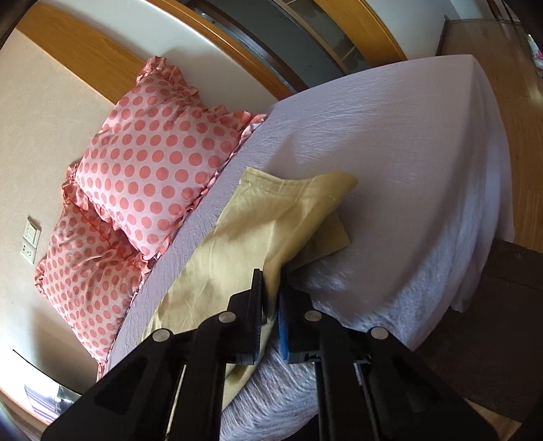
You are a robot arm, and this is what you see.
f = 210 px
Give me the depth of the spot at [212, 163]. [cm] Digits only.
43.0

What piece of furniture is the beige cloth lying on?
A bed

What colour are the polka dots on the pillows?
Coral pink

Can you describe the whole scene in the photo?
A tilted view shows a bed with a pale lavender cover and two frilled pillows with pink polka dots against the wall. A rumpled beige cloth lies on the bed, with a black gripper at the bottom of the view touching or holding it. Wooden flooring is visible on the right.

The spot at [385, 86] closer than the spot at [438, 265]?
Nope.

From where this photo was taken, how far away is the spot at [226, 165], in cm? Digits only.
44.9

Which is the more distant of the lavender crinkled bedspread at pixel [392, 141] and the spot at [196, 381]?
lavender crinkled bedspread at pixel [392, 141]

